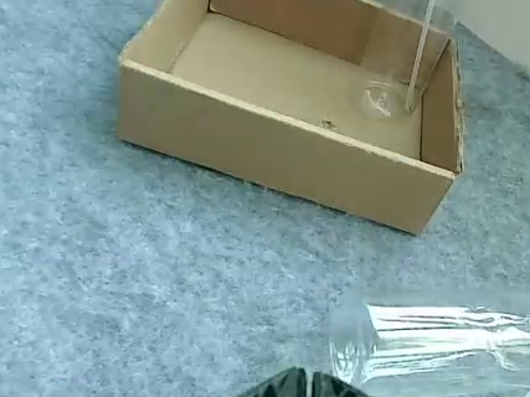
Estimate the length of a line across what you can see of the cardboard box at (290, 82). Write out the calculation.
Real span ≈ 15.6 cm
Endpoints: (138, 34), (460, 137)
Apparent span = √((460 − 138)² + (137 − 34)²) = 338 px
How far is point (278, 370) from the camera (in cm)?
21.1
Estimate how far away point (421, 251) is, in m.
0.28
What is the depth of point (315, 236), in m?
0.26
